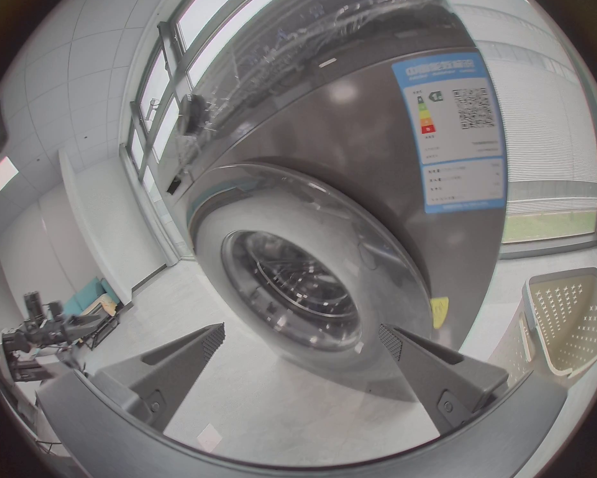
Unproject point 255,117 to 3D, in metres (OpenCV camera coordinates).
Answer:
(-0.041, -0.115, 0.135)

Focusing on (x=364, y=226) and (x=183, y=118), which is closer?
(x=364, y=226)

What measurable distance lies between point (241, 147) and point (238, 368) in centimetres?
87.5

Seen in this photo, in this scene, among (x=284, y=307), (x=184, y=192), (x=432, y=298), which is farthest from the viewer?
(x=284, y=307)

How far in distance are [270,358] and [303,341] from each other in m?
0.413

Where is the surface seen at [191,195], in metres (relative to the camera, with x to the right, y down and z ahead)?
(-0.207, -0.084, 0.282)

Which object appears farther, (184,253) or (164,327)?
(184,253)

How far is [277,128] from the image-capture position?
133 mm

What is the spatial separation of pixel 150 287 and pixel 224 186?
3376 mm

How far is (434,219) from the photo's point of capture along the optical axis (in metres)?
0.106

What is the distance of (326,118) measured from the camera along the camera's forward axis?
109 mm

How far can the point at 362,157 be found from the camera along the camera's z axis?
0.373 ft

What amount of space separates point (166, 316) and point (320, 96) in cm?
194.0

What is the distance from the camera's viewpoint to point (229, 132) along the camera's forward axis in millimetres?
157

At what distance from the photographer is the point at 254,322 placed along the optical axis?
415 mm

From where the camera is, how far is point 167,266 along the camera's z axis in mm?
3005

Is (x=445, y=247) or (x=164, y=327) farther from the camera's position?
(x=164, y=327)

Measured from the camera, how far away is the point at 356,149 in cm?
11.2

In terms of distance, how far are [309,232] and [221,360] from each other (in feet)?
2.983

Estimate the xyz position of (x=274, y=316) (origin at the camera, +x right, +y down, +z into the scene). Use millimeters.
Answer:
(-62, 204, 413)

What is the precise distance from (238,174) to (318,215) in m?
0.109

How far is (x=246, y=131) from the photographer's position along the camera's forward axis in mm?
148

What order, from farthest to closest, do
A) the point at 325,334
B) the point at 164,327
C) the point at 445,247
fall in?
the point at 164,327 > the point at 325,334 > the point at 445,247
